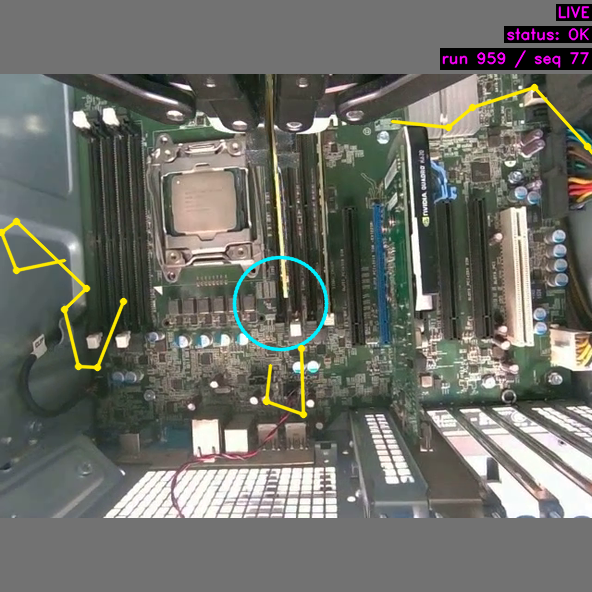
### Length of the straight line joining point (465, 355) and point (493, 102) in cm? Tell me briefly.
Straight line: 16.7 cm.

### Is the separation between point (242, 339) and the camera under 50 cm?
yes

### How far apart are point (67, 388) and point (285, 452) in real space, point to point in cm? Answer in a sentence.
I get 14.6 cm.

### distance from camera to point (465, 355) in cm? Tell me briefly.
Estimated at 23.9 cm.

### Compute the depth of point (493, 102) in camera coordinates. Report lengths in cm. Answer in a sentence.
I'd estimate 23.6 cm.

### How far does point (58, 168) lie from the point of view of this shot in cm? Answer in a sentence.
That's 23.9 cm.

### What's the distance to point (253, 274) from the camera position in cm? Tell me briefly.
24.7 cm from the camera.

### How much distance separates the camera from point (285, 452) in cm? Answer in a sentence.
Its depth is about 22.6 cm.

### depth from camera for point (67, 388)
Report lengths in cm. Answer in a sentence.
It's about 23.3 cm away.

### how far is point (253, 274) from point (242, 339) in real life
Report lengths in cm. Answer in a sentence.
It's about 4.4 cm.

